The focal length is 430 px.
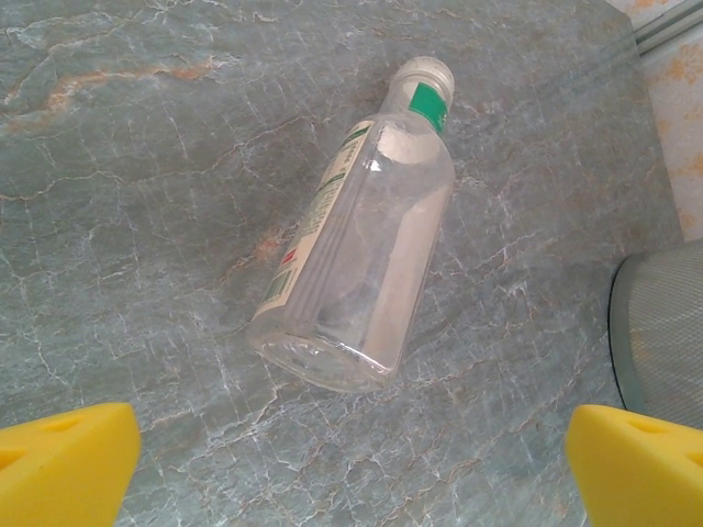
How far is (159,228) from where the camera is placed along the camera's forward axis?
200 millimetres

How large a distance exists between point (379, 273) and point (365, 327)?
28 mm

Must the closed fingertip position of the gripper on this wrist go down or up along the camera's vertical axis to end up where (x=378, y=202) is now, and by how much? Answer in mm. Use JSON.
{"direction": "up", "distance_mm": 64}

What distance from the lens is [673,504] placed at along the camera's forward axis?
0.214 feet

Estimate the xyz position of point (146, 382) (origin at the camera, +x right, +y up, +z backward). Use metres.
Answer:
(-0.086, -0.051, -0.184)

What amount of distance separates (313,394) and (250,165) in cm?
12.6

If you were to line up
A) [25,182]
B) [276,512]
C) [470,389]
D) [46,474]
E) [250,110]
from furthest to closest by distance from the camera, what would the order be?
[470,389] → [250,110] → [276,512] → [25,182] → [46,474]

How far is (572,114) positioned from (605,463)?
1.469 ft

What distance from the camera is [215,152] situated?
0.222 m

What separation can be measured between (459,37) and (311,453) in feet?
1.111

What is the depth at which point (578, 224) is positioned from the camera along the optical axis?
40.3cm

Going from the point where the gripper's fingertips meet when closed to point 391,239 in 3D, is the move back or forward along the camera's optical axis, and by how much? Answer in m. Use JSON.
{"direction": "forward", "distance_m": 0.105}

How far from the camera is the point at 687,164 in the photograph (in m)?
0.581

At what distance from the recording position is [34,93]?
18.3 centimetres

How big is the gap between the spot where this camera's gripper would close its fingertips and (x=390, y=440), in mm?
166

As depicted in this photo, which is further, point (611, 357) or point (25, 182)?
point (611, 357)

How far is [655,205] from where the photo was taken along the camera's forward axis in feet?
1.665

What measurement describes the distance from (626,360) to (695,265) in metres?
0.099

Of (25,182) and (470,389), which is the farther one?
(470,389)

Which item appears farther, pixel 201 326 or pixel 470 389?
pixel 470 389

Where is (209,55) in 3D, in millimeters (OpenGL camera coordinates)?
(-74, 113, -231)

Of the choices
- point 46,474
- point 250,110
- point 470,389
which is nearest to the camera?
point 46,474

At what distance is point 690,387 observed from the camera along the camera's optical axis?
34.3 cm

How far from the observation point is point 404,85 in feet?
0.815

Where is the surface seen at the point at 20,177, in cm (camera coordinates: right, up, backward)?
(-13.3, 3.6, -17.4)

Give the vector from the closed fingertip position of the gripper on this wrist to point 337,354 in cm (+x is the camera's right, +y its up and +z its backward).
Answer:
(-0.4, 0.1, -7.0)

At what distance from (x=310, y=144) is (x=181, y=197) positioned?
84 mm
